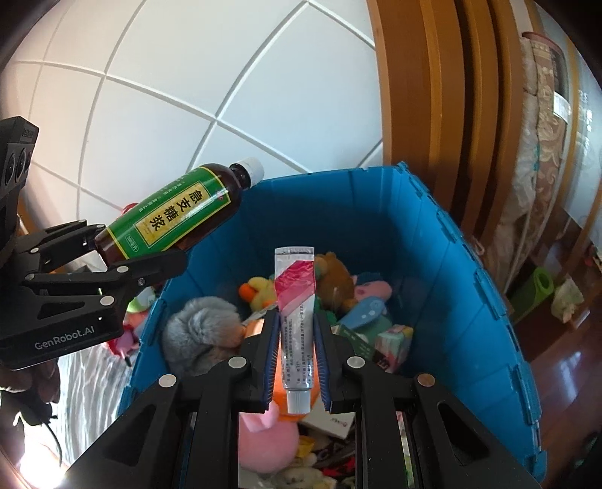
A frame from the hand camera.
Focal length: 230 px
Input: Between the point at (309, 158) and the small boxes seen at (393, 340), what's the distance?
Output: Approx. 0.520 m.
Input: Where in the image can you see the thin ointment tube?
Output: (295, 320)
